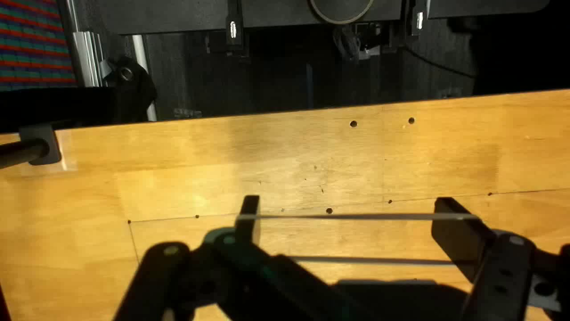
the spot at column 134, row 212 rearward offset from the spot at column 544, row 260: 38 cm
the spot at column 270, row 172 camera range: 47 cm
the spot at column 475, row 55 camera range: 109 cm
lens-to-spot at column 286, row 241 distance: 50 cm
estimated 3D distance, the spot at column 475, row 55 to the spot at column 544, row 260: 118 cm
camera depth of the spot at column 311, row 295: 8 cm
spatial distance the spot at column 134, row 212 to the spot at column 506, row 185: 55 cm
